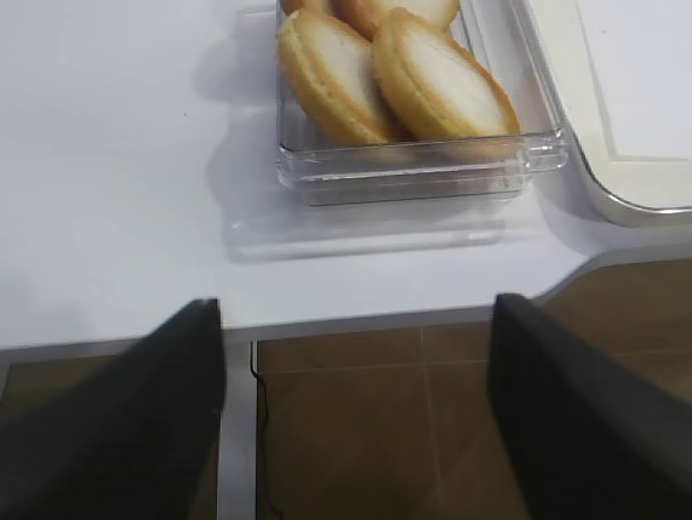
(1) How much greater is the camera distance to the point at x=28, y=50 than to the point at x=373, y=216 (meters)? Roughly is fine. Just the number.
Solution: 0.07
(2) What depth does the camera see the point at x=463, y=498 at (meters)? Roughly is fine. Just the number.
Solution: 1.00
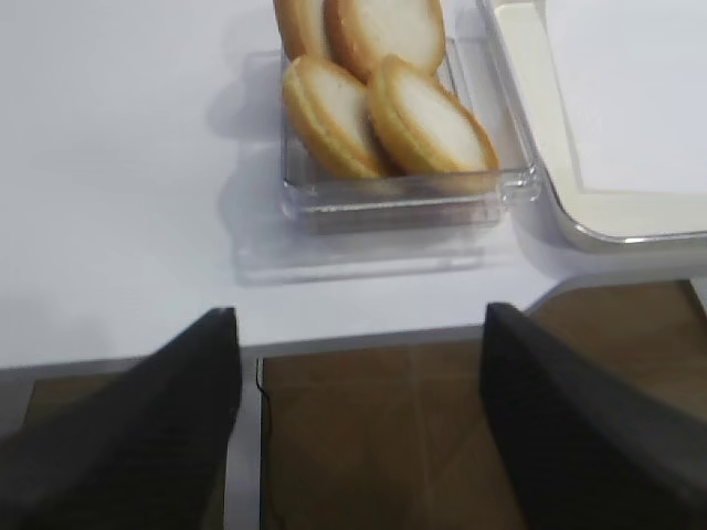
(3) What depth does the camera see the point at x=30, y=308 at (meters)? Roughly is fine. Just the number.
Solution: 0.30
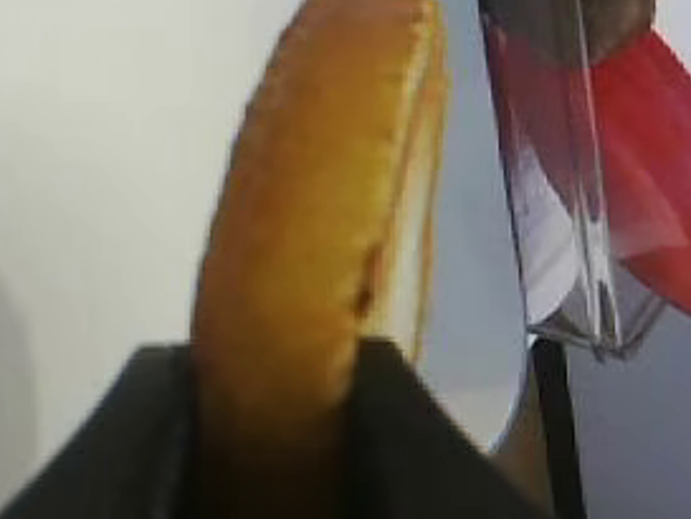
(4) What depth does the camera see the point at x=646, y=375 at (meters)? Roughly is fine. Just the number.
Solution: 2.41
